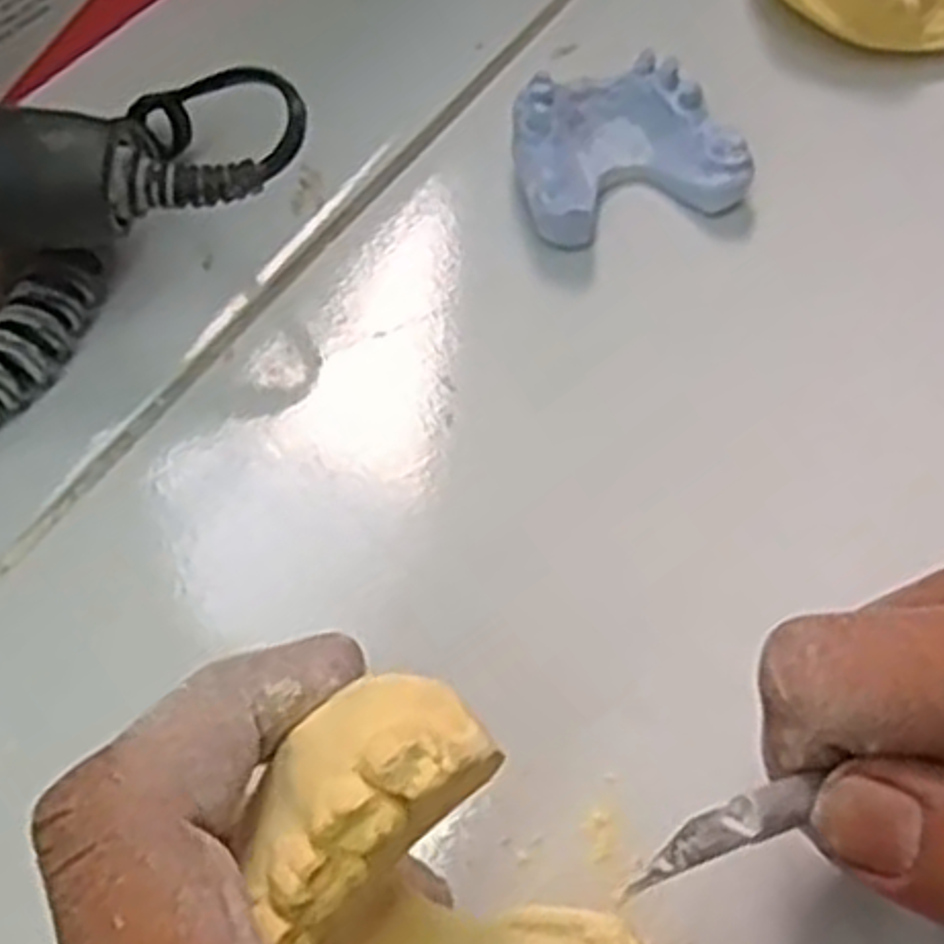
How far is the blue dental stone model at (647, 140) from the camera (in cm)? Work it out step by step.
Edge pixels: (519, 199), (748, 144)
Actual span ≈ 5.8 cm
Apparent span = √((748 - 519)² + (199 - 144)²) = 236 px
Focal length ≈ 1320 px
Depth = focal length × actual span / apparent span = 1320 × 5.8 / 236 = 32.4 cm
